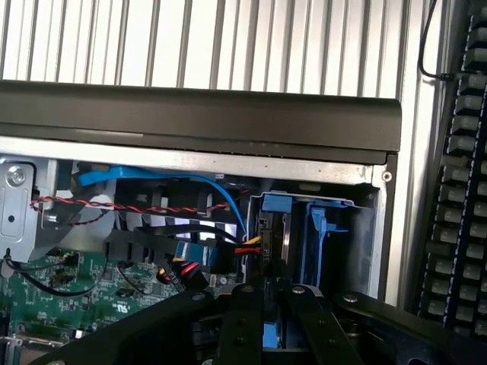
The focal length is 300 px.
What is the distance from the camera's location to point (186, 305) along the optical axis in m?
0.095

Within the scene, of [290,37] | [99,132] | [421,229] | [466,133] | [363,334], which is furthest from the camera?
[290,37]

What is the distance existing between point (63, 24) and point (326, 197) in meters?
0.404

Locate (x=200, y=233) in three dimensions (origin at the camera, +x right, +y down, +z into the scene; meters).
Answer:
(-0.034, 0.038, 0.241)

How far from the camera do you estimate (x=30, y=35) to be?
1.253 feet

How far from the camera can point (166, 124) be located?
0.168 metres

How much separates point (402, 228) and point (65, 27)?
467 mm

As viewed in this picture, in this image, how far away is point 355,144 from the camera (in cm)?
15.3

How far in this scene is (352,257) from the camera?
0.199 meters

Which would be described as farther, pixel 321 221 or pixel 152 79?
pixel 152 79

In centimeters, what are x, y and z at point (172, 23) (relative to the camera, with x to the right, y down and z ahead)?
(-8.5, -19.6, 35.8)

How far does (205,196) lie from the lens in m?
0.228

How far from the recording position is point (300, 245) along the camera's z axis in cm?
20.9

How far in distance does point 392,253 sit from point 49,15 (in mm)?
500

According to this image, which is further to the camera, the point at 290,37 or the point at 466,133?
the point at 290,37

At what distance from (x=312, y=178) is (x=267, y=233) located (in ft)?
0.144

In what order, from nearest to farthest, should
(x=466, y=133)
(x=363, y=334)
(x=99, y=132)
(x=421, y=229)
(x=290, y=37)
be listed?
(x=363, y=334)
(x=99, y=132)
(x=466, y=133)
(x=421, y=229)
(x=290, y=37)

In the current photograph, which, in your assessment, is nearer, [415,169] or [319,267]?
[319,267]

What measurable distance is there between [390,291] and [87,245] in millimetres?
343

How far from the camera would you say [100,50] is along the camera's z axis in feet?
1.210

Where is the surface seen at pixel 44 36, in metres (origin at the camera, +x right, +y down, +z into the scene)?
(-0.255, -0.191, 0.379)

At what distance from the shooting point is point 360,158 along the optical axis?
154 mm

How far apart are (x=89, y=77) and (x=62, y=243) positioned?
0.207m
